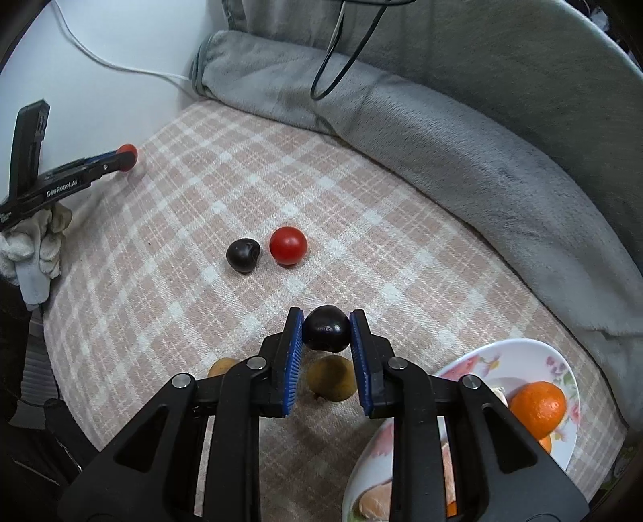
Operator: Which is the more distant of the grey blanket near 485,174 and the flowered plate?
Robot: grey blanket
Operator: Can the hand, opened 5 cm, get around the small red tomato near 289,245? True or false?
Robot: true
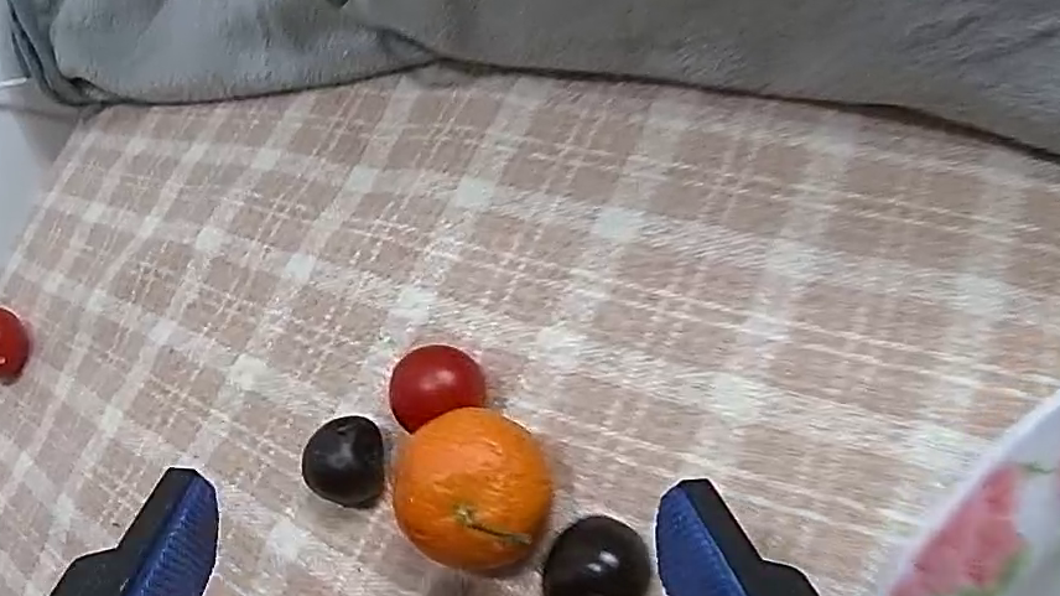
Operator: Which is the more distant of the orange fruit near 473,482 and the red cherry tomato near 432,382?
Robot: red cherry tomato
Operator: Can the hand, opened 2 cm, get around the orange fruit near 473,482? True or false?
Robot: false
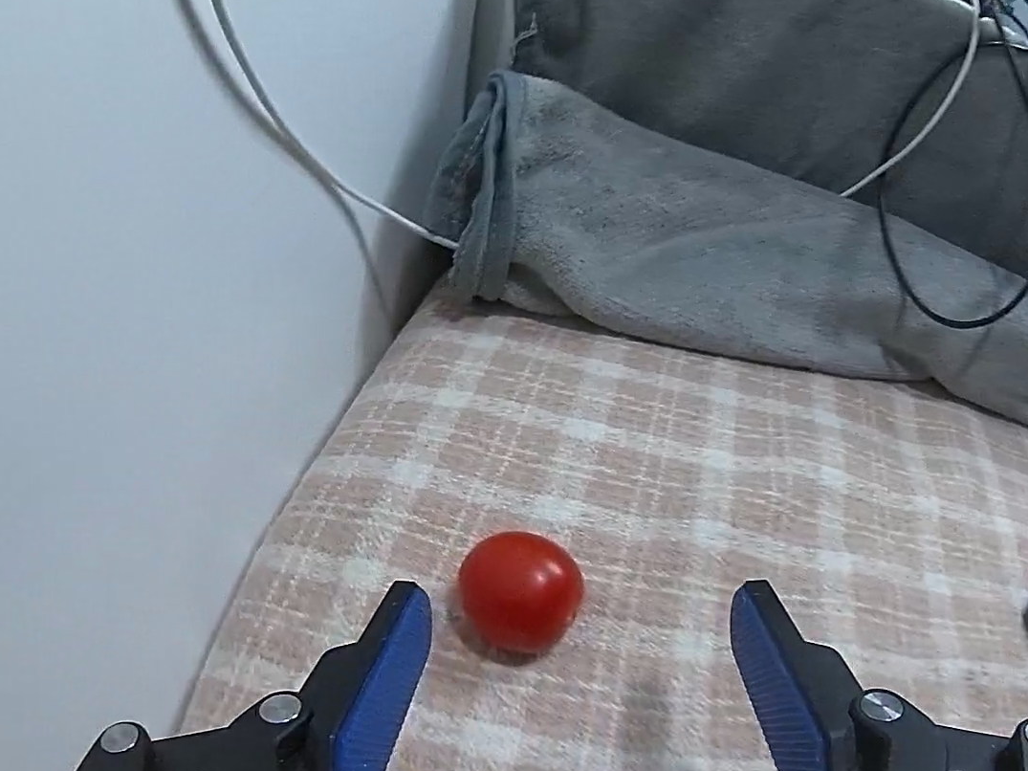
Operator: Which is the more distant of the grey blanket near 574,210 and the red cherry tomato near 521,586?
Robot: grey blanket
